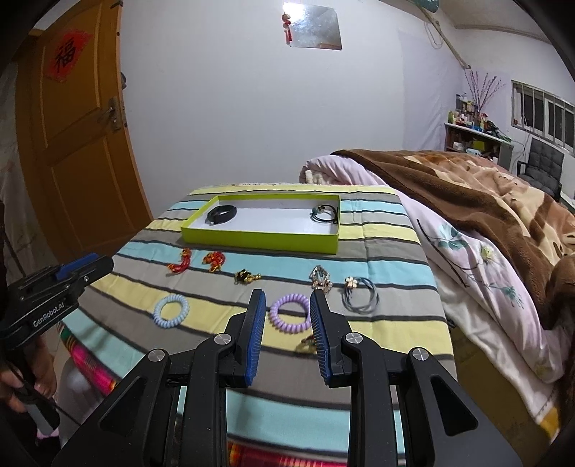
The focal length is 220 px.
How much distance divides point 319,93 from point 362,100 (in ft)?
1.202

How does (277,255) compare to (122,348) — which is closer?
(122,348)

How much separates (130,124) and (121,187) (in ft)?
1.576

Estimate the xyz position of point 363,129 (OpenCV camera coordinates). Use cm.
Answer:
(59.7, -86.1, 147.3)

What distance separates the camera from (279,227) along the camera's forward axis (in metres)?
0.402

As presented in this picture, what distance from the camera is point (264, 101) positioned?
1199 millimetres

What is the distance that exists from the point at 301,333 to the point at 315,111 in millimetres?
1490

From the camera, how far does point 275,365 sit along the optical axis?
0.189 metres

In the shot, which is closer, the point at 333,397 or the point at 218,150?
the point at 333,397

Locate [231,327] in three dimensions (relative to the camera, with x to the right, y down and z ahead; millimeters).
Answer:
(-23, 37, 88)

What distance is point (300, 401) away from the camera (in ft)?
0.507

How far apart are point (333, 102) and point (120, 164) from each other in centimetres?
139.9

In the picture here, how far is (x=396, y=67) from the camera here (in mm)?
1222

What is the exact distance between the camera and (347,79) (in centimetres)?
123.1

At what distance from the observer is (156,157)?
118.5 cm

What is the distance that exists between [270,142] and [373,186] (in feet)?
3.392

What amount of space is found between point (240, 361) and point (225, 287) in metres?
0.228

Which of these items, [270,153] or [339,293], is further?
[270,153]

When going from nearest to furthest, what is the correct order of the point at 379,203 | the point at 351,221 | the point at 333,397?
the point at 333,397 < the point at 351,221 < the point at 379,203

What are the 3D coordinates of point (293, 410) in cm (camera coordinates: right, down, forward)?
(0.7, 14.4, 14.7)

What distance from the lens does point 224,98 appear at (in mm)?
1122

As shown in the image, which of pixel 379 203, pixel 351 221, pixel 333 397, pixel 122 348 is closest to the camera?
pixel 333 397

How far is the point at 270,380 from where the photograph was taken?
0.175 metres
